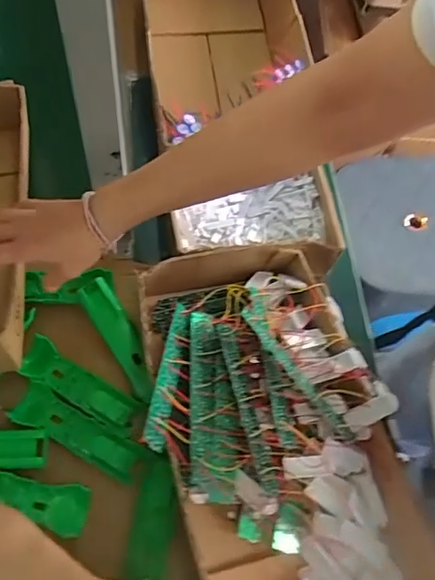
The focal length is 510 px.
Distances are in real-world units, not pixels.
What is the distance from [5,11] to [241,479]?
1.027m

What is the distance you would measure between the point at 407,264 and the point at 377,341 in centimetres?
45.5

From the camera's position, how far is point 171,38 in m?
0.872

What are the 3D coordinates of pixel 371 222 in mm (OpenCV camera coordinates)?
(316, -142, 1130)

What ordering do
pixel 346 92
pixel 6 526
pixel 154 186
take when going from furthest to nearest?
1. pixel 154 186
2. pixel 346 92
3. pixel 6 526

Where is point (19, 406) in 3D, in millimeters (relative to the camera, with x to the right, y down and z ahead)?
(-230, 136, 568)

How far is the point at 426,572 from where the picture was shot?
1.827 feet

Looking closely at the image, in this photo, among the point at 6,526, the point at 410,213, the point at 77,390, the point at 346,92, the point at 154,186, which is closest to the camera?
the point at 6,526

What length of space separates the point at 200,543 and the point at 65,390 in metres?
0.220

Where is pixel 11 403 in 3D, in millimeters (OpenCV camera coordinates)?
(-252, 138, 596)

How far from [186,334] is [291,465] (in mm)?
172

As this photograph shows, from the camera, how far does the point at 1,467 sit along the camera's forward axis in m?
0.534

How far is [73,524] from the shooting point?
1.716 ft

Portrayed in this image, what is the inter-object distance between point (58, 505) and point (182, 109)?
0.594 metres

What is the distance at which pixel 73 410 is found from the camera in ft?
1.895

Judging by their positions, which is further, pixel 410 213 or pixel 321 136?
pixel 410 213

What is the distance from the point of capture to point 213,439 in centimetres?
52.9

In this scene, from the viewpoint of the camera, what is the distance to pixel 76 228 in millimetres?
467

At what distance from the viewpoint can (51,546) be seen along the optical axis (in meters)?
0.361

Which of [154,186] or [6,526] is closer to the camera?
[6,526]

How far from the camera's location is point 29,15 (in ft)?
3.405

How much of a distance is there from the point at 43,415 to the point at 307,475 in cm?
29.5
